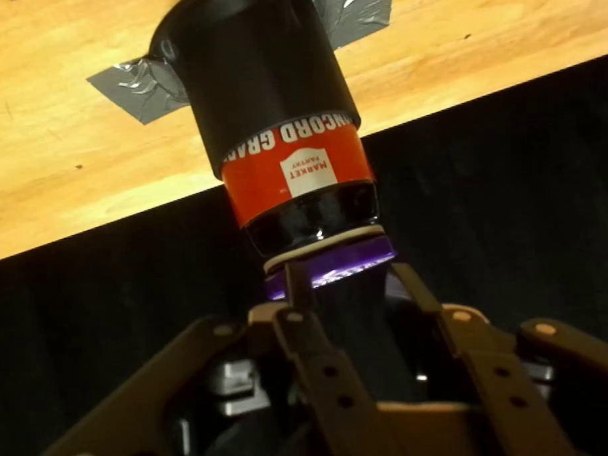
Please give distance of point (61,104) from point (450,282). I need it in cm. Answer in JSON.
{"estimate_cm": 70.9}

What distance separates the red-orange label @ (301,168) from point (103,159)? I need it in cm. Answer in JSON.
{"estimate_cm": 19.3}

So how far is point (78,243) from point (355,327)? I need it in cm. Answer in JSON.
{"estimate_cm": 51.5}

